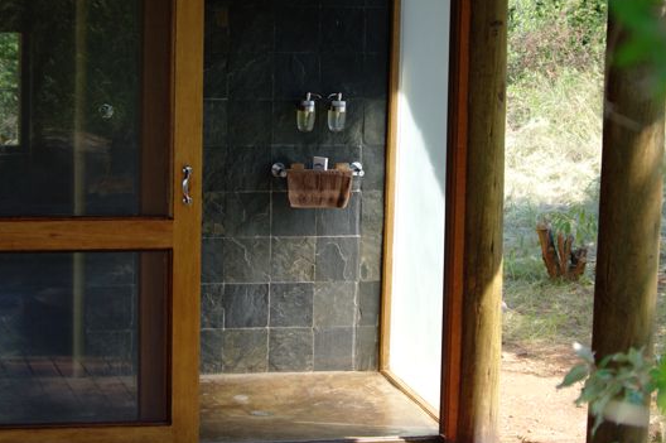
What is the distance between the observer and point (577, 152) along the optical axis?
997 cm

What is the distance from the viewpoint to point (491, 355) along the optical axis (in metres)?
4.96

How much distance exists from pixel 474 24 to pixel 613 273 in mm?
1297

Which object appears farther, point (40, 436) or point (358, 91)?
point (358, 91)

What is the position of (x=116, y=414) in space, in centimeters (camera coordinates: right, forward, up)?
(-73, 468, -65)

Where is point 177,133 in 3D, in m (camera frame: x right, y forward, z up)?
(-0.51, 4.53, 0.29)

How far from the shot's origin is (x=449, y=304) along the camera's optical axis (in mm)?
4986

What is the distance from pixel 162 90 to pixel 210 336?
1803 mm

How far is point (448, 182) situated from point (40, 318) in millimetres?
1521

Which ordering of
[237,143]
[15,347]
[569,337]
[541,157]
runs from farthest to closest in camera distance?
[541,157] → [569,337] → [237,143] → [15,347]

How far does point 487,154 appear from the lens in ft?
16.0

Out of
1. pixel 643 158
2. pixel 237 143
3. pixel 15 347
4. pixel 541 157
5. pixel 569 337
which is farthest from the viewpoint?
pixel 541 157

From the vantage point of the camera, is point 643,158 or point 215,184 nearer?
point 643,158

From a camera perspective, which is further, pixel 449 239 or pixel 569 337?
pixel 569 337

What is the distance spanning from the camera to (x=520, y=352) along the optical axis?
7027mm

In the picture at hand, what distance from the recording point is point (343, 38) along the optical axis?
6.00m

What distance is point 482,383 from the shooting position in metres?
4.95

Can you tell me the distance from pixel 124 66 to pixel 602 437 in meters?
1.95

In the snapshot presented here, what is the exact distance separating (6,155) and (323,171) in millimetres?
1733

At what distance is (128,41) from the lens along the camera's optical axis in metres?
4.53

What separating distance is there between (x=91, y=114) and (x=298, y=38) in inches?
62.9

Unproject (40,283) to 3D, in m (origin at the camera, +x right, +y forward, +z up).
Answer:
(-0.96, 4.54, -0.20)

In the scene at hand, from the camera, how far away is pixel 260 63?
5.92 metres
